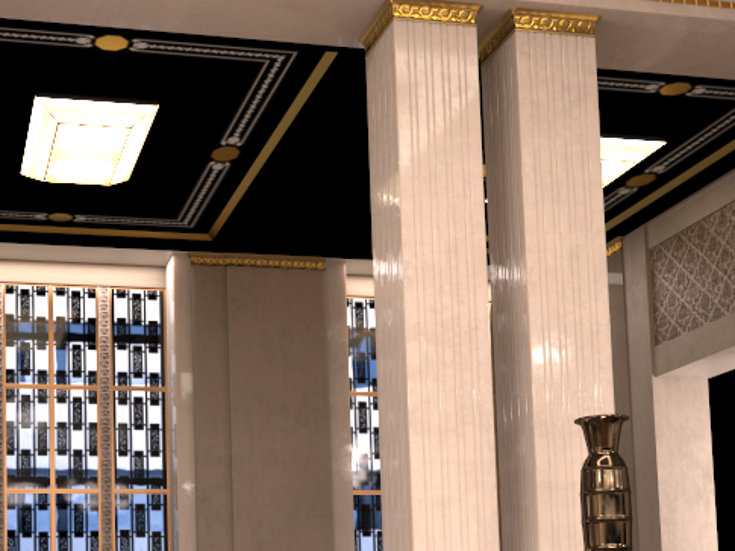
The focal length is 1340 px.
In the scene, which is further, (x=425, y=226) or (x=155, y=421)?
(x=155, y=421)

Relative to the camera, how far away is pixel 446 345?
34.4ft

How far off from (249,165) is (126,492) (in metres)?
4.64

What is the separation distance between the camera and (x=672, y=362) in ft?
53.2

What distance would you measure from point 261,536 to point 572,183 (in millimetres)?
7119

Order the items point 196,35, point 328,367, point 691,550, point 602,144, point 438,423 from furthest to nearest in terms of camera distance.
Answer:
1. point 328,367
2. point 691,550
3. point 602,144
4. point 196,35
5. point 438,423

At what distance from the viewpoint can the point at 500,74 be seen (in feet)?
38.2

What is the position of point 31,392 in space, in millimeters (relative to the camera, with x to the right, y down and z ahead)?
(-4246, 1444, 16640)

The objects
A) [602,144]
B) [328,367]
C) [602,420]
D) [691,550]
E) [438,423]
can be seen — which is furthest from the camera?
[328,367]

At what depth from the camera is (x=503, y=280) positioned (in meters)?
11.3

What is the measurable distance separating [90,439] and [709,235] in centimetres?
779

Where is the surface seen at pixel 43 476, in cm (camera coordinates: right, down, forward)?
(-407, 247, 1638)

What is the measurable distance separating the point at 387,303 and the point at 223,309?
258 inches

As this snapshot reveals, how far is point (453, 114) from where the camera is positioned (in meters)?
11.1

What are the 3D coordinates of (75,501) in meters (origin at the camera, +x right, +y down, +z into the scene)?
(-3.67, 2.80, 16.41)

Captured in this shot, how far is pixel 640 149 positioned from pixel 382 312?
4.91 metres

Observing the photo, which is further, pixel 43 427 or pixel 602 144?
pixel 43 427

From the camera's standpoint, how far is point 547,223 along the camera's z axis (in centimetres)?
1105

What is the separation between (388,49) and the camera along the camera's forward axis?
11.2 metres

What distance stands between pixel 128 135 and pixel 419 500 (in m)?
5.21

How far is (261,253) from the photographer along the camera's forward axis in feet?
56.9

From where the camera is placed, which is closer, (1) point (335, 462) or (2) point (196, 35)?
(2) point (196, 35)

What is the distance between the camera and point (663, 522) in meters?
16.0
